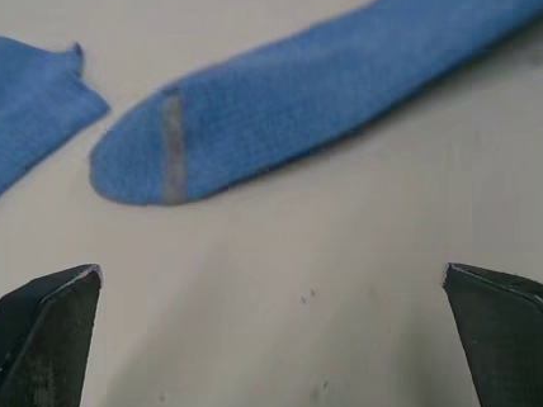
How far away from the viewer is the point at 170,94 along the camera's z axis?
0.655 ft

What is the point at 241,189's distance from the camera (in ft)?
0.610

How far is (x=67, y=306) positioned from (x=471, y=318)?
2.83 inches

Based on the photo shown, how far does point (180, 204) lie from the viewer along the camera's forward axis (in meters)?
0.188

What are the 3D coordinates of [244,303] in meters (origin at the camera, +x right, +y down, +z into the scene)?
(-0.008, 0.031, 0.154)

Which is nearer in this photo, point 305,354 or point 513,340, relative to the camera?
point 513,340

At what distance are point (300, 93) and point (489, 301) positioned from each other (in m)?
0.123

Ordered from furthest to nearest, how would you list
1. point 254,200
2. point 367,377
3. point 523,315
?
point 254,200
point 367,377
point 523,315

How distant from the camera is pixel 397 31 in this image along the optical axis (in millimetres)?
208

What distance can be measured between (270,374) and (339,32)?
146 millimetres

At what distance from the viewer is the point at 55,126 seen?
23.6 cm

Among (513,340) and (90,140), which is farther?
(90,140)

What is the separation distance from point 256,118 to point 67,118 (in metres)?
0.104

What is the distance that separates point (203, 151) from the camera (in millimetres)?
189

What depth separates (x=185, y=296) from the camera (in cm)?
16.0

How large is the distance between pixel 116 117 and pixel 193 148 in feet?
0.211

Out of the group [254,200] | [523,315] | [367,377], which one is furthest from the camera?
[254,200]

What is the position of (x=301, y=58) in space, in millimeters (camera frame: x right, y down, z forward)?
(12, -58, 205)

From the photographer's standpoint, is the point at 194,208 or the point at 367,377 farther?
the point at 194,208

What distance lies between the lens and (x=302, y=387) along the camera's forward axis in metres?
0.134

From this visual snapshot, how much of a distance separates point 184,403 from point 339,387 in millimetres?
43

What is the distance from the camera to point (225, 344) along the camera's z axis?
0.146m

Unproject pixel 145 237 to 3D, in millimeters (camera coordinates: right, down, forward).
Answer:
(-46, 12, 181)
